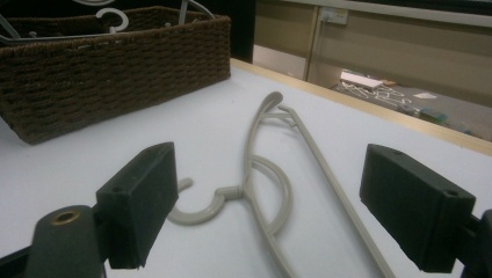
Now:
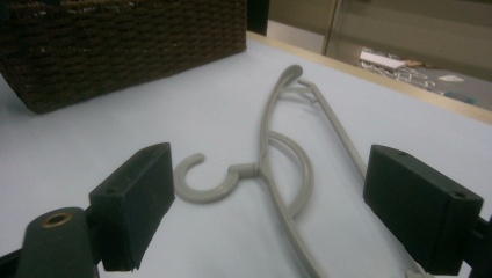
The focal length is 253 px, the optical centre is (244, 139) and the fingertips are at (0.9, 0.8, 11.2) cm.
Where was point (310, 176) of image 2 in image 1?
[289, 196]
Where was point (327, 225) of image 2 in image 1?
[306, 241]
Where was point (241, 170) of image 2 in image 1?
[227, 193]
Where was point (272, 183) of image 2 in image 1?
[255, 203]
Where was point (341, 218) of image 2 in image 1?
[319, 234]
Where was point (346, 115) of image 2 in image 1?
[323, 137]
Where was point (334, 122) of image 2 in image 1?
[311, 145]
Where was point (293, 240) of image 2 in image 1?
[274, 255]
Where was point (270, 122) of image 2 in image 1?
[253, 146]
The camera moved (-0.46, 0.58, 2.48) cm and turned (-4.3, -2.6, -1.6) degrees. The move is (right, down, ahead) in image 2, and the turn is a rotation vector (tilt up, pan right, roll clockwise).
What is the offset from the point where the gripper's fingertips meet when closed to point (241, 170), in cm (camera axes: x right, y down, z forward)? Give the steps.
Same point in image 1: (227, 193)
Lens distortion: small
With the camera's turn undone = (227, 193) rotated by (4.3, 2.6, 1.6) degrees = (237, 173)
Disparity in x = 237 - 241 = -4 px, too small to triangulate
Estimated depth ~ 24.1 cm
Right of the camera = (x - centre x) * depth / focal length = (241 - 244) * 24.1 / 253 = -0.3 cm
Down from the camera = (y - centre y) * depth / focal length = (170 - 139) * 24.1 / 253 = 3.0 cm
Offset = (right, down, depth) - fingertips = (-0.3, 3.0, 24.1) - (0.9, 0.8, 11.2) = (-1.2, 2.2, 12.9) cm
Is that point where the fingertips would close? no
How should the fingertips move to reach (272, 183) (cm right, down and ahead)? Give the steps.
Same point in image 1: (255, 203)
Lens distortion: small
With the camera's turn undone = (255, 203) rotated by (4.3, 2.6, 1.6) degrees = (265, 184)
Disparity in x = 265 - 272 = -7 px, too small to triangulate
Estimated depth ~ 22.7 cm
Right of the camera = (x - centre x) * depth / focal length = (272 - 244) * 22.7 / 253 = 2.5 cm
Down from the camera = (y - centre y) * depth / focal length = (183 - 139) * 22.7 / 253 = 3.9 cm
Offset = (right, down, depth) - fingertips = (2.5, 3.9, 22.7) - (0.9, 0.8, 11.2) = (1.6, 3.1, 11.5) cm
Is that point where the fingertips would close? no
